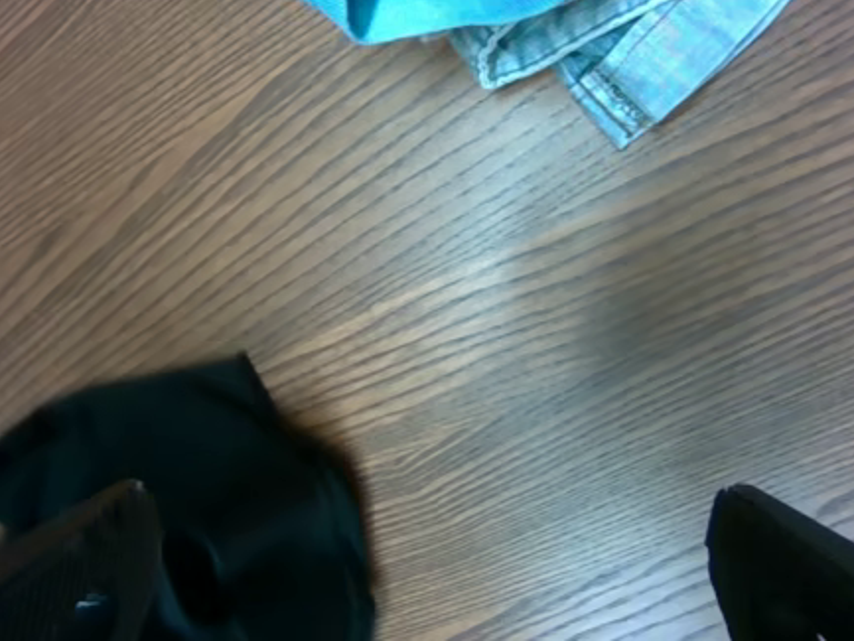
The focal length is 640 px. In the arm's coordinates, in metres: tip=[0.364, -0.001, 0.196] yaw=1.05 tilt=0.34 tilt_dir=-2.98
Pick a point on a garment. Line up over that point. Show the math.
Garment: pixel (638, 42)
Going straight down, the gripper lands at: (532, 289)
Offset right in the picture: about 0.038 m
Offset up in the picture: about 0.100 m
Picture right, in the arm's axes = (cos(yaw), sin(yaw)) = (cos(1.05), sin(1.05)) = (0.498, 0.867)
Picture up, in the arm's axes = (-sin(yaw), cos(yaw)) = (-0.867, 0.498)
Move = offset right * picture right + offset up * picture up = 0.038 * (0.498, 0.867) + 0.100 * (-0.867, 0.498) = (-0.068, 0.083) m
Target = tip + move = (0.364, -0.001) + (-0.068, 0.083) = (0.296, 0.082) m
Length of the move = sqrt((-0.068)^2 + 0.083^2) = 0.107 m
Lined up before the move (within 0.02 m)? 0.107 >= 0.02, so no
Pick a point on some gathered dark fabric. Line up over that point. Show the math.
Gathered dark fabric: pixel (182, 430)
Going straight down, the gripper lands at: (532, 289)
Offset right in the picture: about -0.179 m
Offset up in the picture: about -0.083 m
Picture right, in the arm's axes = (cos(yaw), sin(yaw)) = (cos(1.05), sin(1.05)) = (0.498, 0.867)
Picture up, in the arm's axes = (-sin(yaw), cos(yaw)) = (-0.867, 0.498)
Move = offset right * picture right + offset up * picture up = -0.179 * (0.498, 0.867) + (-0.083) * (-0.867, 0.498) = (-0.017, -0.197) m
Target = tip + move = (0.364, -0.001) + (-0.017, -0.197) = (0.347, -0.198) m
Length of the move = sqrt((-0.017)^2 + (-0.197)^2) = 0.198 m
Lined up before the move (within 0.02 m)? 0.198 >= 0.02, so no
